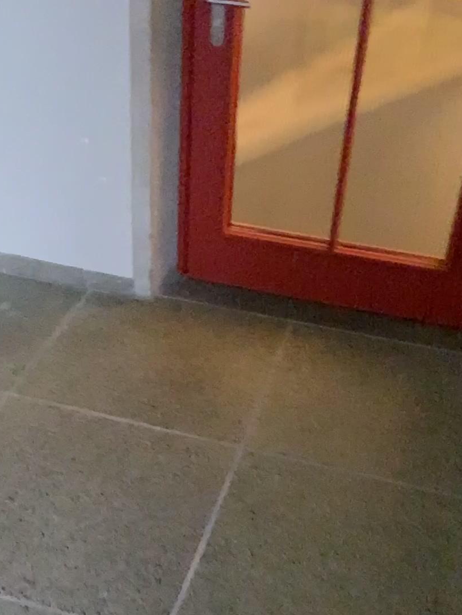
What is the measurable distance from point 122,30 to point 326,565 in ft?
5.35

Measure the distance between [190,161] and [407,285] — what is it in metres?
0.84

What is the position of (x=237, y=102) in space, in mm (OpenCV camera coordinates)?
(20, -657, 2919)

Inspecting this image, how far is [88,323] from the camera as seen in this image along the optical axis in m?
3.02

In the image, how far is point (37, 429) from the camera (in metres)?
2.55

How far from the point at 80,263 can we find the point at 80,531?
119 centimetres

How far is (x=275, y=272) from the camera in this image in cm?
315

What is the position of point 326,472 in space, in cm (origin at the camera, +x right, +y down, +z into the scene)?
(26, 45, 247)

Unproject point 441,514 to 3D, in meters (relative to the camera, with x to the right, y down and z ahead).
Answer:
(0.55, 0.54, 2.36)

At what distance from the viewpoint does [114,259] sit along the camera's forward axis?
3127mm

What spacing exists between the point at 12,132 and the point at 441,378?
5.28 ft

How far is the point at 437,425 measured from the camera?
105 inches

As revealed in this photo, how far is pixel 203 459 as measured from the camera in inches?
98.1

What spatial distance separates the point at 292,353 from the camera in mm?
2941

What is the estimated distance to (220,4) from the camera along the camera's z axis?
2.74 meters

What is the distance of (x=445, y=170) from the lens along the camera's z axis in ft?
9.98
